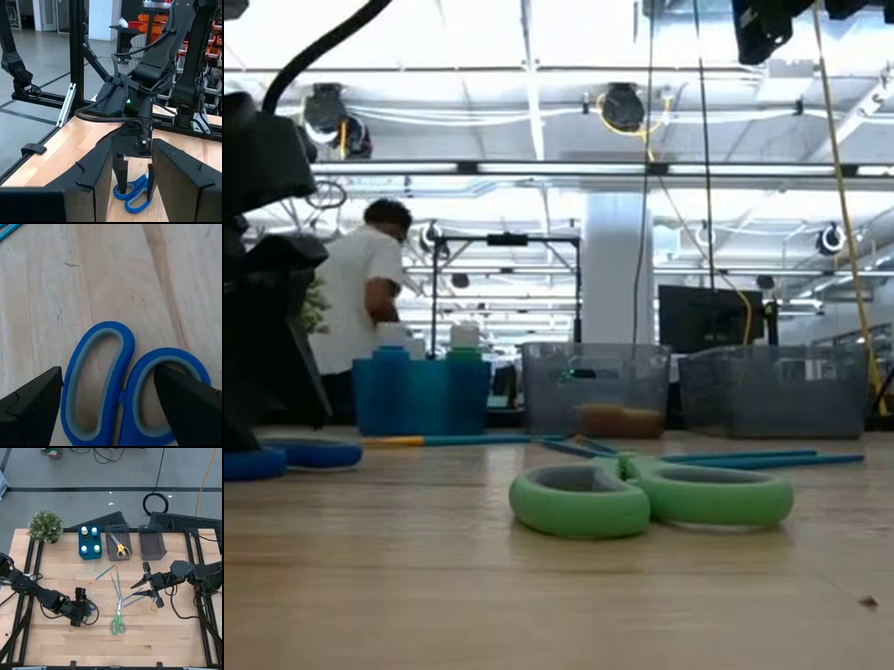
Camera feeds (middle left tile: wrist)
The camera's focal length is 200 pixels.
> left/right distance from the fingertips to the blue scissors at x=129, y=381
Estimate: 1.1 centimetres right.
